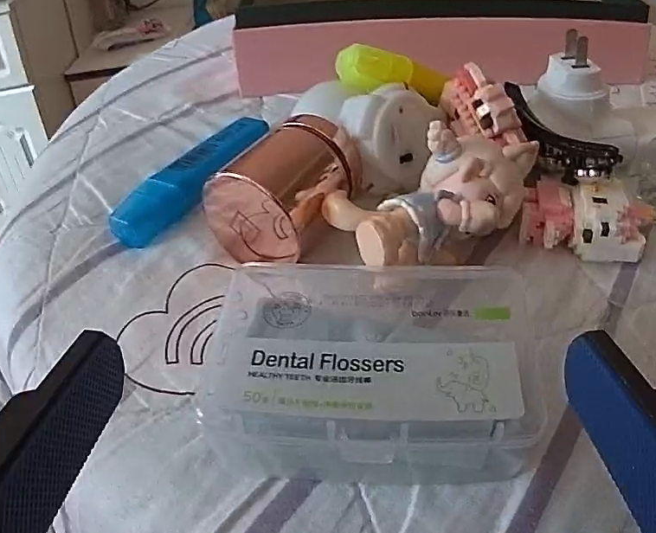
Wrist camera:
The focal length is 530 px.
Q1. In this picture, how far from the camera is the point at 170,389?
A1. approximately 16.8 centimeters

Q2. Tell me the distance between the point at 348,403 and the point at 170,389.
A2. approximately 6.9 centimeters

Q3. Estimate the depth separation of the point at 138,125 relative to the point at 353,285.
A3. approximately 14.5 centimeters

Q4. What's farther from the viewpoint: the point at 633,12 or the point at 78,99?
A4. the point at 78,99

